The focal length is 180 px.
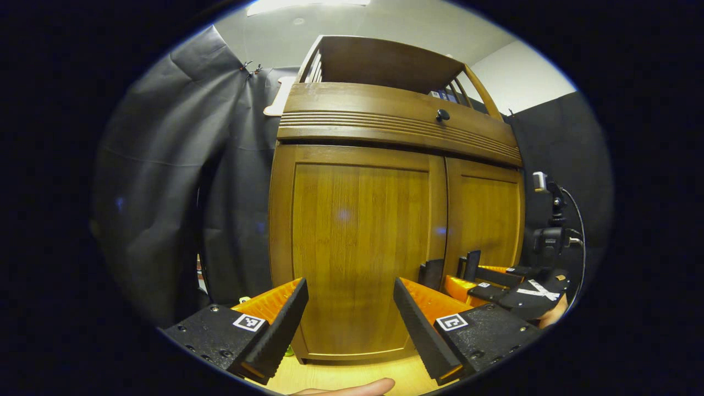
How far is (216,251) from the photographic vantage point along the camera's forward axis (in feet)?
1.520

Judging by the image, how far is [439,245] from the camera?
0.786 ft

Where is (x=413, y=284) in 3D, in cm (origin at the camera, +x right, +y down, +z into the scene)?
(5.4, 8.3, 13.0)

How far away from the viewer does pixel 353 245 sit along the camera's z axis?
23.0 centimetres

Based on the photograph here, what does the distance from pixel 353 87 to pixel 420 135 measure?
0.154 metres

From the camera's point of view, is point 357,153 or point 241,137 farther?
point 241,137

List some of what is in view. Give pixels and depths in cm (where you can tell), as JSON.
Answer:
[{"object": "dark knob", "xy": [442, 115], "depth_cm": 23.8}, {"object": "stand", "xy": [550, 236]}]

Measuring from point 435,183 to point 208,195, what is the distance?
0.649 meters

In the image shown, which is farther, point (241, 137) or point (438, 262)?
point (241, 137)

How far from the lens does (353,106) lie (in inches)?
9.56

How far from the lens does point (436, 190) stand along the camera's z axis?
0.245 meters

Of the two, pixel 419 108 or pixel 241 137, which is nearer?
pixel 419 108

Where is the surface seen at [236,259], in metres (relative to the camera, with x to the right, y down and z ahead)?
(-0.438, 0.254, 0.533)

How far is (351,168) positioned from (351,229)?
3.68 inches

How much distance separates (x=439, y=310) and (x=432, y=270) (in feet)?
0.462

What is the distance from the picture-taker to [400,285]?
0.136 m

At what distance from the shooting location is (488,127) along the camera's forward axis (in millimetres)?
272

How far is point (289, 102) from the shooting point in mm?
235
